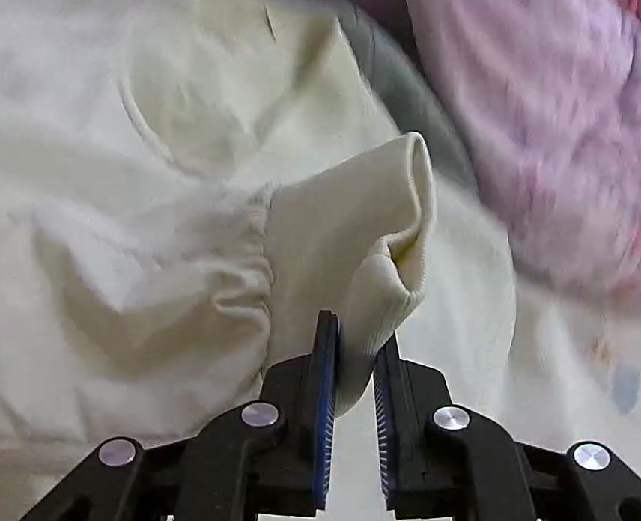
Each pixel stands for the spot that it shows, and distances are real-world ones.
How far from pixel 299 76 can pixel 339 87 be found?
0.026m

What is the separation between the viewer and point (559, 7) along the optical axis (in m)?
0.318

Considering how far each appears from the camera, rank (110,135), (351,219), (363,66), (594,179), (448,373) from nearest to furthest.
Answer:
1. (351,219)
2. (110,135)
3. (448,373)
4. (363,66)
5. (594,179)

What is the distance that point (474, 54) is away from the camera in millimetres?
320

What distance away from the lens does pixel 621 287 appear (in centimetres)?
35.9

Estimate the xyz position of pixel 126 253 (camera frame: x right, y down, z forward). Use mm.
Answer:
(-84, -2, 186)

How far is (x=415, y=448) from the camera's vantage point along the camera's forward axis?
0.244 ft

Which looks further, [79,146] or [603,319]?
[603,319]

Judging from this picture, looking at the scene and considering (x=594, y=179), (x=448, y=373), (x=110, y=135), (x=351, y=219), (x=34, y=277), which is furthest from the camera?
(x=594, y=179)

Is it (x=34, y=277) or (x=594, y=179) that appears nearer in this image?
(x=34, y=277)

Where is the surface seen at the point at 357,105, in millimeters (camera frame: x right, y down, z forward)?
(22, -94, 269)

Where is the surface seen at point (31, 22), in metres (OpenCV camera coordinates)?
(-0.188, -0.144, 0.218)

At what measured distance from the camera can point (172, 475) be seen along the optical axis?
2.72 inches

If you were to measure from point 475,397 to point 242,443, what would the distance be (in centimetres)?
22.0

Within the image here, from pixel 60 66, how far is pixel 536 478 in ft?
0.831

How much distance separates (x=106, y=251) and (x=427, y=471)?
0.162 m

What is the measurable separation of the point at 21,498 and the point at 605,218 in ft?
1.405

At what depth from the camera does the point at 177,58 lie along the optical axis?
0.730 ft

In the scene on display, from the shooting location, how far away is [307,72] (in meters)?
0.264

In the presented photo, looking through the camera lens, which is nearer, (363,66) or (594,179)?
(363,66)

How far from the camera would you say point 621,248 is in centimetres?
33.5

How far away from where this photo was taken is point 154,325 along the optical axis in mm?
179

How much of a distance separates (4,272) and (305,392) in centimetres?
15.0
